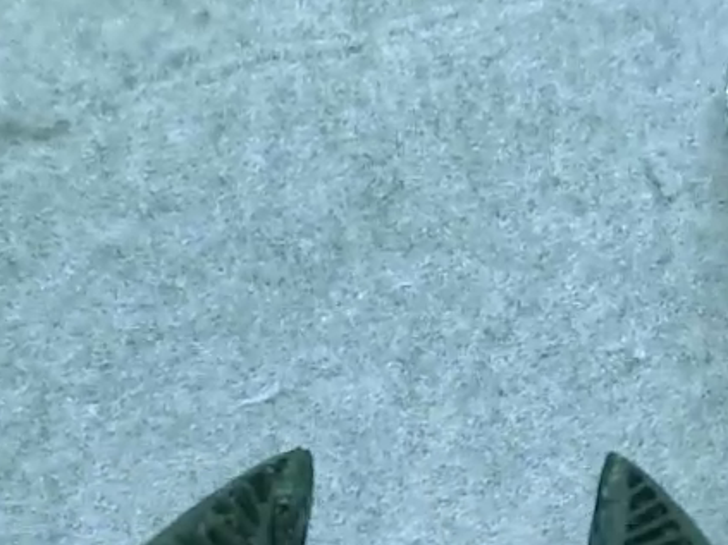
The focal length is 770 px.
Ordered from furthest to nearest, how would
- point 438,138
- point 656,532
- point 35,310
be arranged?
point 438,138
point 35,310
point 656,532

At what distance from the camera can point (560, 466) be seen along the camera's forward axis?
0.277 meters

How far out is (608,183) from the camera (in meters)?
0.280

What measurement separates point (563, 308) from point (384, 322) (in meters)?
0.066

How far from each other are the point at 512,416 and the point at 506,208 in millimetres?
74

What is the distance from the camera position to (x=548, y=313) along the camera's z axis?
10.90 inches

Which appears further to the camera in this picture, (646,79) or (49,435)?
(646,79)

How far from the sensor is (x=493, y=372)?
0.274 m

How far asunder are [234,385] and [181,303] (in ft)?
0.107

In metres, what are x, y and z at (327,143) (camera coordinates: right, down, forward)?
(-0.012, -0.043, 0.266)

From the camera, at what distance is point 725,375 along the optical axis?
28.7cm

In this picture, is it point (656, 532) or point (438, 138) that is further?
point (438, 138)

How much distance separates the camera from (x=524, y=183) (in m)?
0.276

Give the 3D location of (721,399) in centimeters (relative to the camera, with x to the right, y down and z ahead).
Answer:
(13.4, 4.8, 28.6)

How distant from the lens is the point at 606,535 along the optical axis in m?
0.104

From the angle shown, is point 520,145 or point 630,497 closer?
point 630,497

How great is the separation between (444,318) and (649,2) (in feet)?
0.442

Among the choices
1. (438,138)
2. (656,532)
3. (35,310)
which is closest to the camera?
(656,532)

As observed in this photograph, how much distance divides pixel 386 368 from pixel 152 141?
108mm

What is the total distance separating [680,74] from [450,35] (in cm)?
8.6

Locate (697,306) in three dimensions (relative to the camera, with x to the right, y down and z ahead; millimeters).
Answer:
(124, 13, 285)

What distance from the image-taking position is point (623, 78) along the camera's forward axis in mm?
282

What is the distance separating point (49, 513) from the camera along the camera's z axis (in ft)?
0.827
